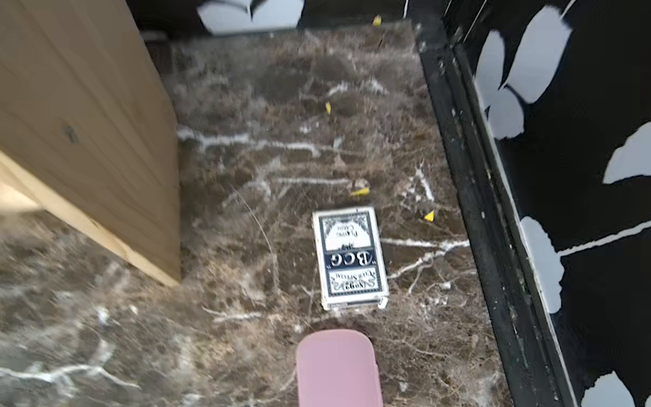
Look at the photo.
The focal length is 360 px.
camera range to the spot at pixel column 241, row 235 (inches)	15.3
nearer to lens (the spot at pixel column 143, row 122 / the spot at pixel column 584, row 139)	spot at pixel column 143, row 122
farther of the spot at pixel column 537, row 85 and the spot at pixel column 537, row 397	spot at pixel column 537, row 85
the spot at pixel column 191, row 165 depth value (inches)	16.3
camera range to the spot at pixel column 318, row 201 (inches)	16.2
